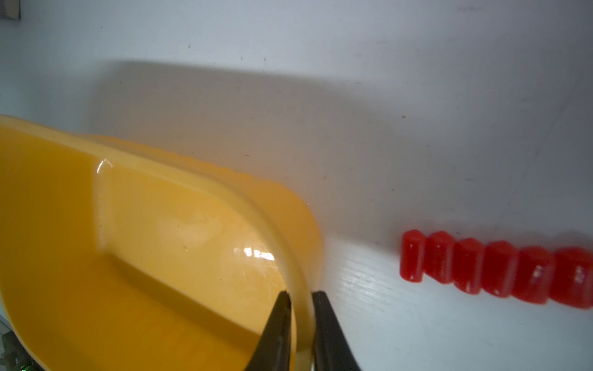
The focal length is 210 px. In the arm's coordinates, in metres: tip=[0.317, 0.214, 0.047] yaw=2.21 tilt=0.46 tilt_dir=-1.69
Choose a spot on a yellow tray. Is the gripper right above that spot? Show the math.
Yellow tray: at (153, 248)
Where the gripper would land: (319, 261)
Error right in the image ~ -0.152 m
Error up in the image ~ -0.017 m, ignoring height (the point only appears above the landing spot because of the viewpoint)
Image right, in the arm's axes = (cos(yaw), sin(yaw)) = (cos(2.21), sin(2.21)) = (-0.597, 0.803)
Image up, in the arm's axes = (-sin(yaw), cos(yaw)) = (-0.803, -0.597)
Move = error right * image right + error up * image up = -0.152 * (-0.597, 0.803) + (-0.017) * (-0.803, -0.597) = (0.104, -0.112) m
New position = tip + move = (0.317, 0.214) + (0.104, -0.112) = (0.421, 0.102) m
Distance to move = sqrt(0.104**2 + (-0.112)**2) = 0.153 m
Lined up (within 0.02 m)? 0.153 >= 0.02, so no
